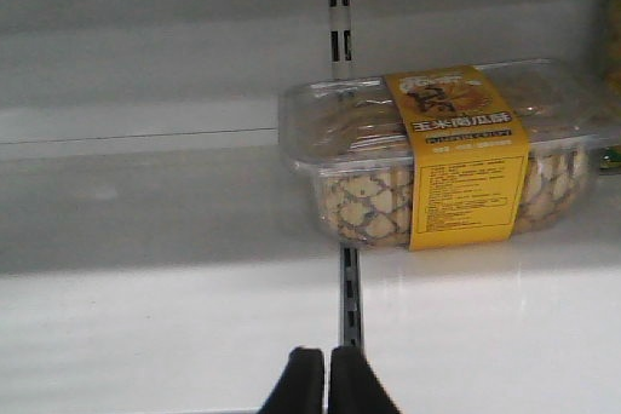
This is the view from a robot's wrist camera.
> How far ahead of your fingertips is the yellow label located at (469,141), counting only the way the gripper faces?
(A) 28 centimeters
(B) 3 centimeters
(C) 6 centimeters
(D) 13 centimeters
(A) 28 centimeters
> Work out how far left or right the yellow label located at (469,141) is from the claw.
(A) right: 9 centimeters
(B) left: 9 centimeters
(A) right: 9 centimeters
